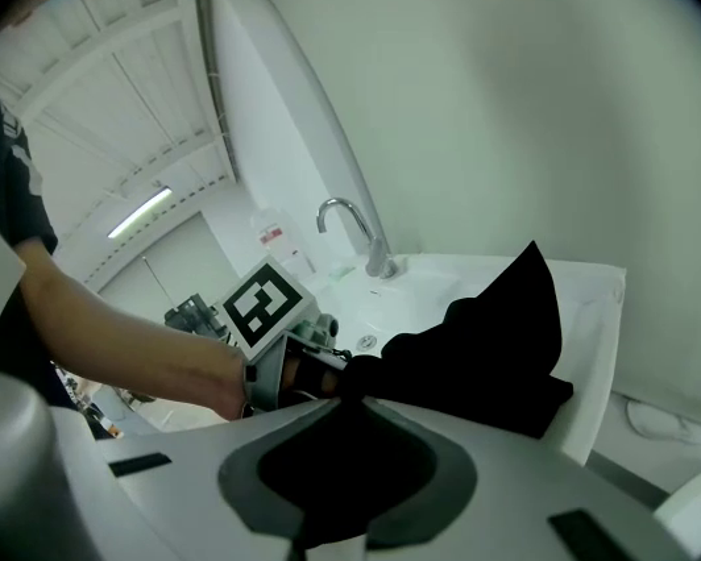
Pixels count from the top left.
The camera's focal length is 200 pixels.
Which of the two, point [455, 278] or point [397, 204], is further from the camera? point [397, 204]
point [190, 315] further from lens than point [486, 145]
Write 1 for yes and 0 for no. 1
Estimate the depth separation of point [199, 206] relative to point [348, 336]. 108.4 inches
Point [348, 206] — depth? 19.7 inches
